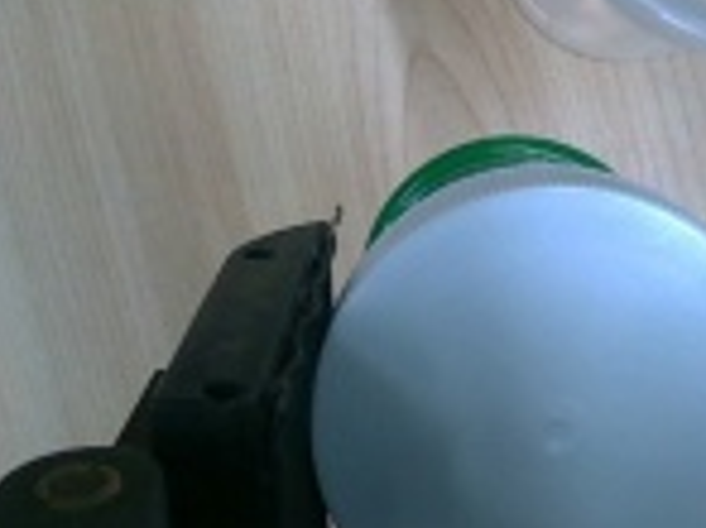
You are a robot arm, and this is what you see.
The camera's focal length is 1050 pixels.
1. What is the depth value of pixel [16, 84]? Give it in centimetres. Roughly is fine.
Somewhere near 24 centimetres.
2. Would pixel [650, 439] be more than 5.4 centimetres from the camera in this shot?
yes
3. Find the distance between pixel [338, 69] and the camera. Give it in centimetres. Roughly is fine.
The camera is 24 centimetres from pixel [338, 69].
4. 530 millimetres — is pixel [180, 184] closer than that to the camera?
yes
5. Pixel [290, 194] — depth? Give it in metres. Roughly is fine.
The camera is 0.24 metres from pixel [290, 194].
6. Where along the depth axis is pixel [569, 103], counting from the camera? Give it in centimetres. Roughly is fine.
I'd say 24 centimetres.
